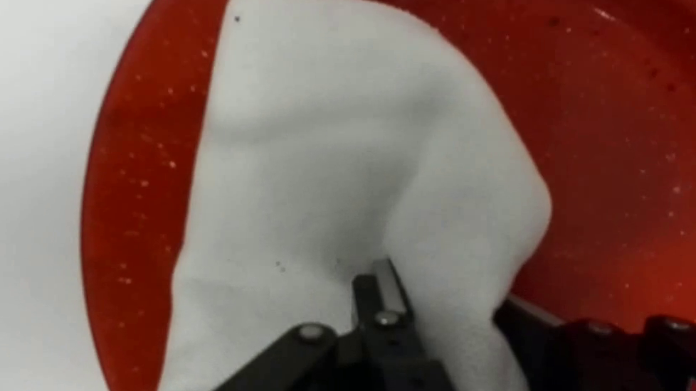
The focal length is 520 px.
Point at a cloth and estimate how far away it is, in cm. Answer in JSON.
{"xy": [366, 165], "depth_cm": 15.7}
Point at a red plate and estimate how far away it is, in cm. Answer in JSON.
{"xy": [629, 65], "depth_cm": 18.1}
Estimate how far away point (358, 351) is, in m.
0.12
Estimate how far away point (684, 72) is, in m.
0.18
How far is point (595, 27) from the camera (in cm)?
17.9
